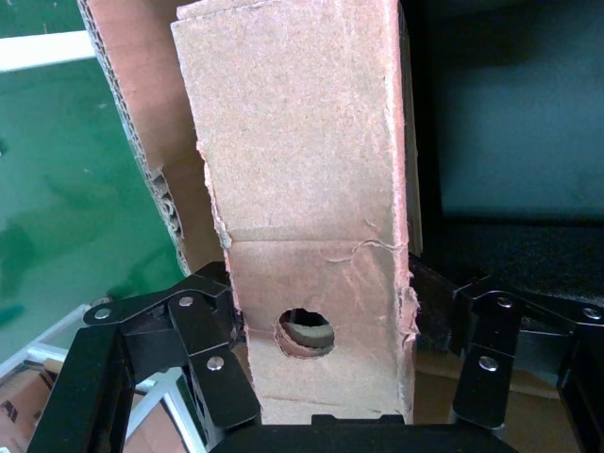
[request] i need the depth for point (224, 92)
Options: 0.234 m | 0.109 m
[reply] 0.109 m
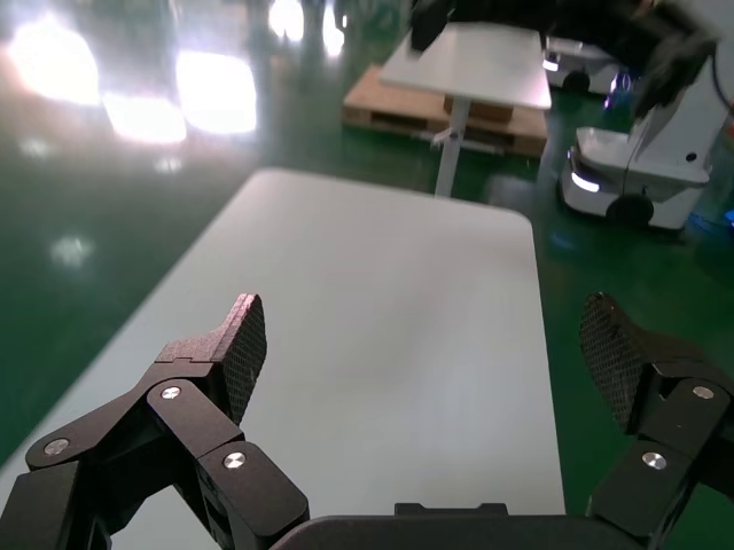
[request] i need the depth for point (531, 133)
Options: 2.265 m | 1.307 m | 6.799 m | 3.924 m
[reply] 2.265 m
